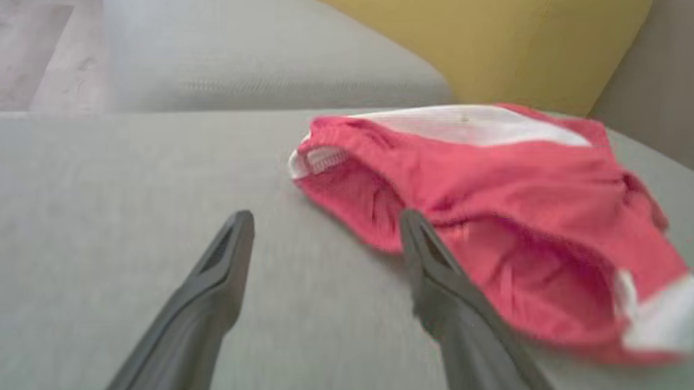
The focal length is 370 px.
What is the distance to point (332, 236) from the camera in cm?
20.3

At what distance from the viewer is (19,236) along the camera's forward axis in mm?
157

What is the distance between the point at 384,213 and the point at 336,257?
0.041m

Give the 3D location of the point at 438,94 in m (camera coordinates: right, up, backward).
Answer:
(0.175, 0.194, -0.721)

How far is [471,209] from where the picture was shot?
0.202 metres

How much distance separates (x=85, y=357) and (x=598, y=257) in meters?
0.231

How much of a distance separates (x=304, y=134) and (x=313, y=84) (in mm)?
276

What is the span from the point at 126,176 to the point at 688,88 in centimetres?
94.7

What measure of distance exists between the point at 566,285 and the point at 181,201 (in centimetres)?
21.2

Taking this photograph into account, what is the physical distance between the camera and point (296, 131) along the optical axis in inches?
12.10

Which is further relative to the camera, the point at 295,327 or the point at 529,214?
the point at 529,214

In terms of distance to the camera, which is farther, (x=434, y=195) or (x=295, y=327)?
(x=434, y=195)

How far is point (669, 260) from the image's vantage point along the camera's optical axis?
7.97 inches

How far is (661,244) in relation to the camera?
212mm

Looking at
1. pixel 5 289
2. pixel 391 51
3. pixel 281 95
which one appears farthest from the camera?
pixel 391 51

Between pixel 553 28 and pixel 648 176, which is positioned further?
pixel 553 28

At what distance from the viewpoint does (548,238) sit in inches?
7.96

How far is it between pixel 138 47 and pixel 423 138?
0.490 meters

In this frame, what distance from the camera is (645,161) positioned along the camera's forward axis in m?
0.470

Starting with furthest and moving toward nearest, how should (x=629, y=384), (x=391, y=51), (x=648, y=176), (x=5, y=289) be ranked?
1. (x=391, y=51)
2. (x=648, y=176)
3. (x=629, y=384)
4. (x=5, y=289)

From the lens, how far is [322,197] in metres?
0.214

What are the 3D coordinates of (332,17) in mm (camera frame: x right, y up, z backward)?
(-35, 416, -860)

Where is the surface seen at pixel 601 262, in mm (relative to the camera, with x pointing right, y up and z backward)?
(127, -34, -190)
